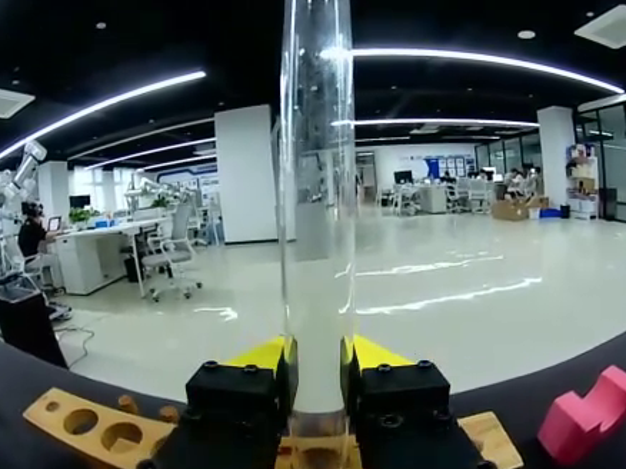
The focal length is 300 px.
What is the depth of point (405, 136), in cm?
530.9
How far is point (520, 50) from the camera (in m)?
2.924
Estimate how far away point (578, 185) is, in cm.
429.4
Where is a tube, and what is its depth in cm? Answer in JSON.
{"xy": [315, 75], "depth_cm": 7.9}
